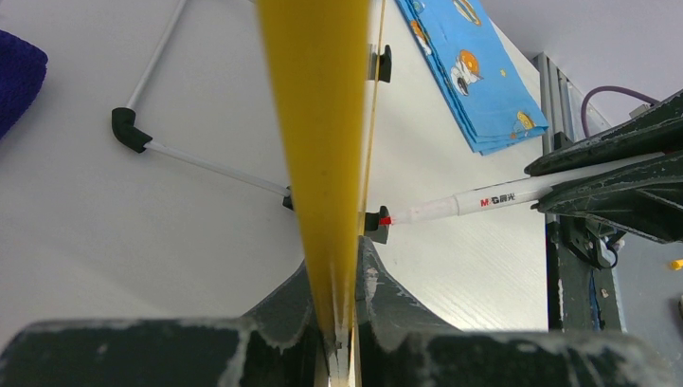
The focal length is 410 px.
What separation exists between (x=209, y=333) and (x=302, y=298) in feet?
0.185

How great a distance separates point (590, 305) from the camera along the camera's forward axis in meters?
0.434

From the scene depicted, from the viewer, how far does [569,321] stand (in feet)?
1.311

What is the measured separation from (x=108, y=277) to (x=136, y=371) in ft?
0.582

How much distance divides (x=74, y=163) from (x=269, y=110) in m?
0.124

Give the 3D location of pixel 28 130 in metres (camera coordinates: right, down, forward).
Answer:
(-0.145, -0.029, 0.188)

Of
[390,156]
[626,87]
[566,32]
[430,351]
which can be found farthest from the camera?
[626,87]

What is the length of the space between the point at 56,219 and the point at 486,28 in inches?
21.20

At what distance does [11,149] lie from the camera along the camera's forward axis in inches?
7.14

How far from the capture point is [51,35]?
0.212 m

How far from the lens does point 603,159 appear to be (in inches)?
6.70

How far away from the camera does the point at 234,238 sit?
0.228 metres

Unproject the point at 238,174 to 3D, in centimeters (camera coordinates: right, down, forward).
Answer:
(-6.1, -1.2, 24.3)

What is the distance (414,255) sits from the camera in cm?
30.8

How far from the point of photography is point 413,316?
7.7 centimetres

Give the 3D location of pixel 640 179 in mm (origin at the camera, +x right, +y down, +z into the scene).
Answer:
(117, -5, 158)

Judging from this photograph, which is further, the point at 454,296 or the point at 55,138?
the point at 454,296

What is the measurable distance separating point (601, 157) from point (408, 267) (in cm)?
15.9

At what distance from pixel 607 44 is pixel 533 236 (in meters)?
0.450

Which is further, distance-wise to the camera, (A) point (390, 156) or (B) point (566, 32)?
(B) point (566, 32)

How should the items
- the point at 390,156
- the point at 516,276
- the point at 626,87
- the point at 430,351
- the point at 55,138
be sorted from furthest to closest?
the point at 626,87 → the point at 516,276 → the point at 390,156 → the point at 55,138 → the point at 430,351

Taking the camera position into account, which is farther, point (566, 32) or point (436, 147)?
point (566, 32)

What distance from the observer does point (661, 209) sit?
0.182 m
